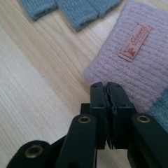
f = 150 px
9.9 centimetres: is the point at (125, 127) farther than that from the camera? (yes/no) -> no
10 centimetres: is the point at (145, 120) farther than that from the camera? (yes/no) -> no
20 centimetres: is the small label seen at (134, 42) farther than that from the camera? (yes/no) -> no
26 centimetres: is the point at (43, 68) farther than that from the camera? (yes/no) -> no
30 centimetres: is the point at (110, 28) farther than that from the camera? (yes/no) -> no
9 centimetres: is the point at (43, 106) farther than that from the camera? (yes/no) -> yes
